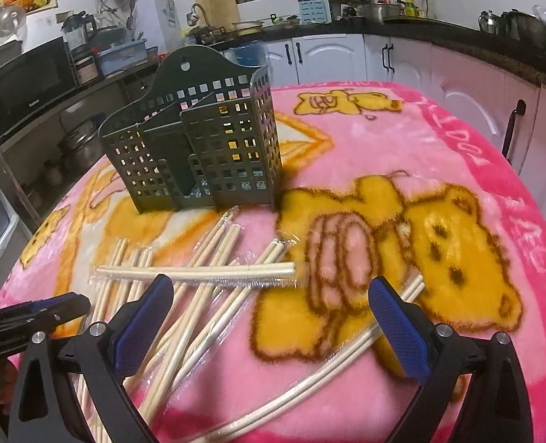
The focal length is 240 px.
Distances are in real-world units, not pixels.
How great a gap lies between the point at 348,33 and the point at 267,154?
132.1 cm

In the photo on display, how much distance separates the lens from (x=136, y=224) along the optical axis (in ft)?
0.82

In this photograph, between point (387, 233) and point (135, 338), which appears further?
point (387, 233)

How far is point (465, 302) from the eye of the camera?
122 mm

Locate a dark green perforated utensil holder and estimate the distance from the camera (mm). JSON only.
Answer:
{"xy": [202, 150], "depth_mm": 196}

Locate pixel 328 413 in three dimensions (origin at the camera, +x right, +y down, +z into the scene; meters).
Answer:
(0.030, 0.105, 0.099)

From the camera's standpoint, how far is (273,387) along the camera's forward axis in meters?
0.12

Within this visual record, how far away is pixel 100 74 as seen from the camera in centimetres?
79.2

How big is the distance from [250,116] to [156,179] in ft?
0.41

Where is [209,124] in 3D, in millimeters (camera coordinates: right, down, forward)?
(-51, -77, 179)

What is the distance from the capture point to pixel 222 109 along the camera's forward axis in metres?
0.17

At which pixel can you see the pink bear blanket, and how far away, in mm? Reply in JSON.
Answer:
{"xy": [452, 150], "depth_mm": 248}

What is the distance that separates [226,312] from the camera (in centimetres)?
15.6

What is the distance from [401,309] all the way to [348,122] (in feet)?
1.09

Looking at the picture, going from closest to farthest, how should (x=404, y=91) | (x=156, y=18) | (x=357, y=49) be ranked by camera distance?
(x=404, y=91) → (x=357, y=49) → (x=156, y=18)

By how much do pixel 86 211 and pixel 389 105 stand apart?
1.815 ft

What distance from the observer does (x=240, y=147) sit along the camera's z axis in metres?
0.19

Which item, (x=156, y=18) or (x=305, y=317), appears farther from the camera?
(x=156, y=18)

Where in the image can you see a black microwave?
(23, 82)

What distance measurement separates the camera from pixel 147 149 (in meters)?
0.20
